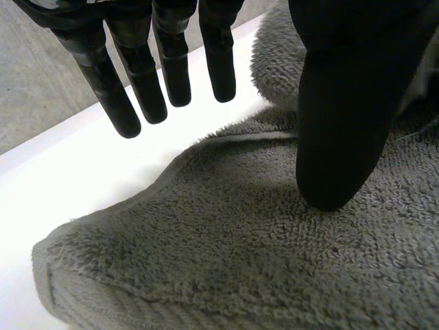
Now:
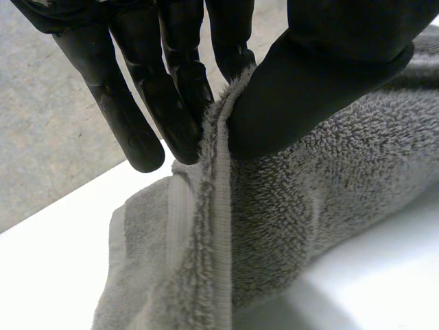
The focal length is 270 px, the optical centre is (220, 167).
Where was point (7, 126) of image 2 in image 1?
out of view
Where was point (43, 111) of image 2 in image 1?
out of view
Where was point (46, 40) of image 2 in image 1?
out of view
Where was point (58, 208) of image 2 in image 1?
out of view
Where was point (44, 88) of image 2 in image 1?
out of view
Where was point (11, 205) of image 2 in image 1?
out of view
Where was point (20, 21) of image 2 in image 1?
out of view
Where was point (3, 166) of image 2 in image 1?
out of view
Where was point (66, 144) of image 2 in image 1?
out of view
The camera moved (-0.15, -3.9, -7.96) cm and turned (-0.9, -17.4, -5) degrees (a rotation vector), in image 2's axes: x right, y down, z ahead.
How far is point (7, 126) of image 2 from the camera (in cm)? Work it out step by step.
In image 1: out of view, so can't triangulate
Estimated depth ≈ 53.5 cm
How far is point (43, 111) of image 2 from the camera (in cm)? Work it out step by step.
In image 1: out of view, so can't triangulate
Estimated depth ≈ 55.4 cm
